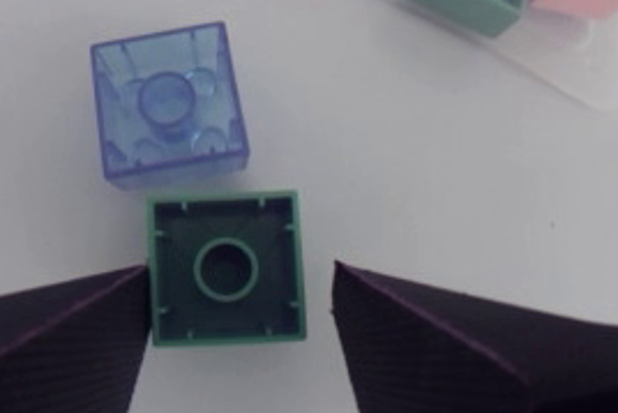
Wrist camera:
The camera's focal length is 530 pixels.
Which direction must the translucent blue plastic brick at (x=171, y=123) be moved, horizontally, to be centred in the photograph?
right
Is the translucent blue plastic brick at (x=171, y=123) too wide for fingers limited to a 1.5 cm opening?
yes
To reach the green plastic brick at (x=222, y=238), which vertical direction in the picture must the translucent blue plastic brick at (x=171, y=123) travel?
down
